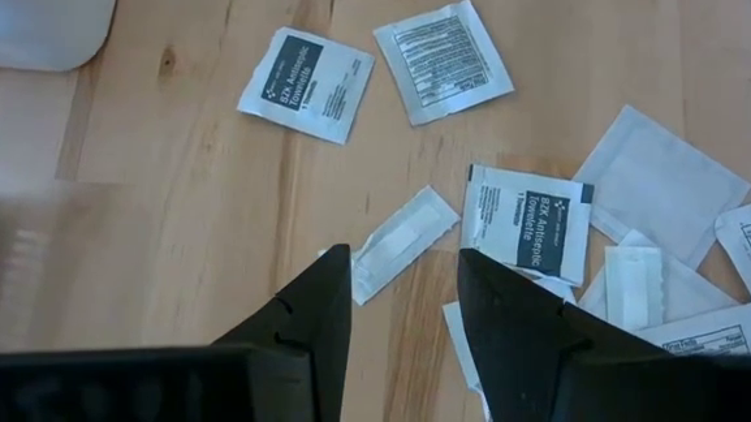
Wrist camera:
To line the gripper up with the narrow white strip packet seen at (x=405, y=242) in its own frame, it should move 0.5 cm to the right and 3.3 cm down.
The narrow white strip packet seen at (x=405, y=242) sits 8.4 cm from the gripper's fingertips.
